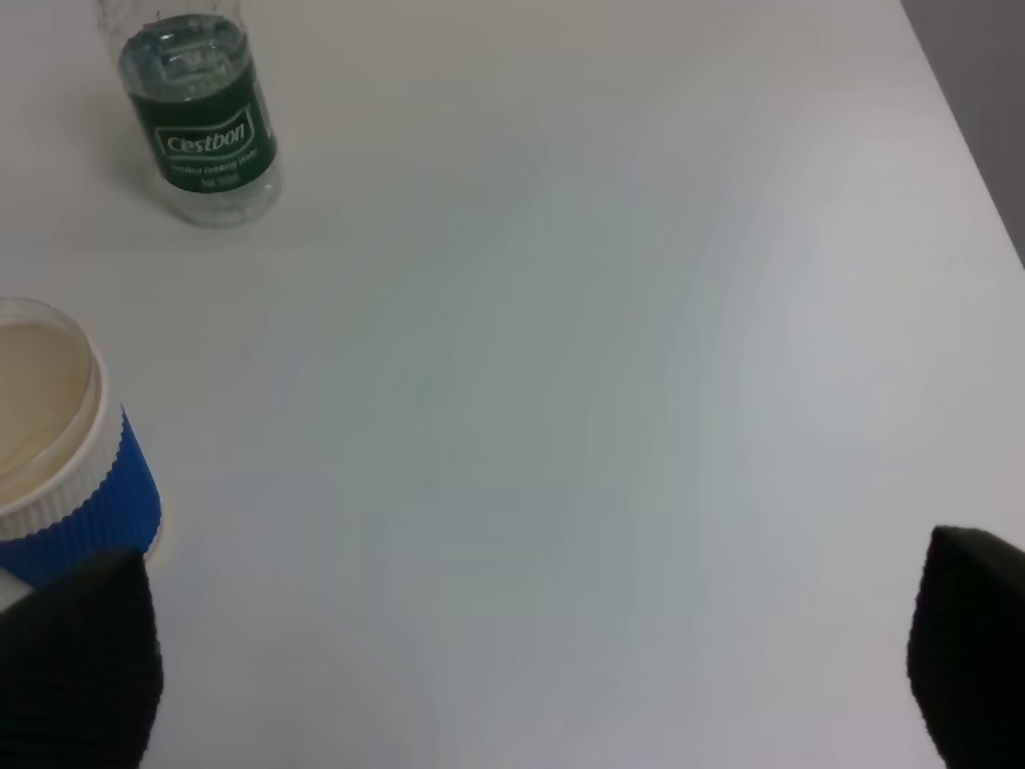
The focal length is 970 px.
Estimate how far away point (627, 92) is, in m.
0.537
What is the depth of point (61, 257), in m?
0.433
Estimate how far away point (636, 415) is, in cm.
40.3
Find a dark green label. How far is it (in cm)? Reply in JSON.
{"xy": [210, 138], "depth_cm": 42.1}
